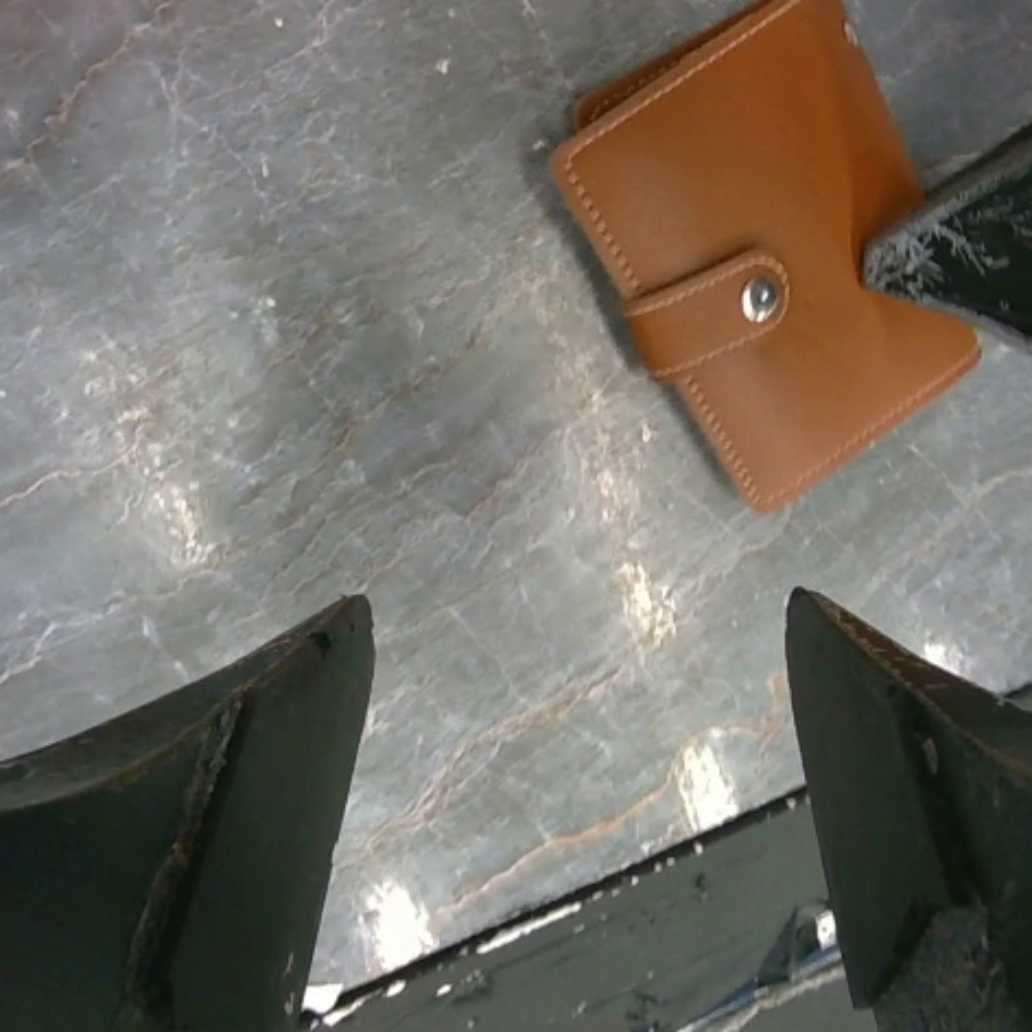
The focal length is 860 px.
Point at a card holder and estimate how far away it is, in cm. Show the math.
Pixel: (733, 173)
Edge pixels: (677, 50), (869, 440)
Span in the image = sqrt((869 - 677)^2 + (440 - 50)^2) = 435 px
True span: about 10.5 cm
Distance from the camera = focal length * true span / span in the image = 860 * 10.5 / 435 = 20.8 cm
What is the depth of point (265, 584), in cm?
20.4
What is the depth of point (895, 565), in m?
0.253
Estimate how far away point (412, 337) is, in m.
0.198
